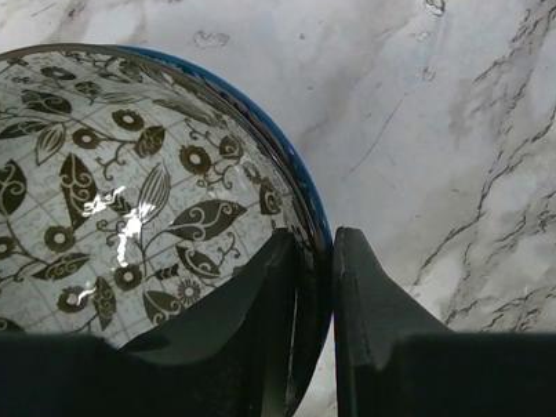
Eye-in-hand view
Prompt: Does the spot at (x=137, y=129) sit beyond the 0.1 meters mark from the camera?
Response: yes

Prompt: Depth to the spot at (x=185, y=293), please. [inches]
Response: 7.1 inches

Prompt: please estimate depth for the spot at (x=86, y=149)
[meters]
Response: 0.169 meters

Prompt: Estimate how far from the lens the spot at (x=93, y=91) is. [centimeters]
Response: 15.6 centimeters

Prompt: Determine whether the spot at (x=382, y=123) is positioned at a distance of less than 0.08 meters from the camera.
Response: no

